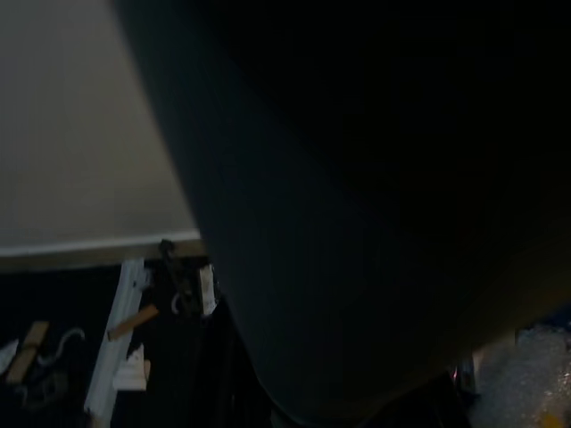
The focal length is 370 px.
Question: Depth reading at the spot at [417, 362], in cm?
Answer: 6.1 centimetres

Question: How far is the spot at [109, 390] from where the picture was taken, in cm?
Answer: 72.3 centimetres

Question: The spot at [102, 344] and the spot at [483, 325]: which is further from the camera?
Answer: The spot at [102, 344]

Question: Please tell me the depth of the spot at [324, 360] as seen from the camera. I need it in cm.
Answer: 6.0 centimetres

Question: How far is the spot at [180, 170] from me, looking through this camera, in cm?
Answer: 6.4 centimetres

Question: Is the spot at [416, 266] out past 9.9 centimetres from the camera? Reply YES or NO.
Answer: NO

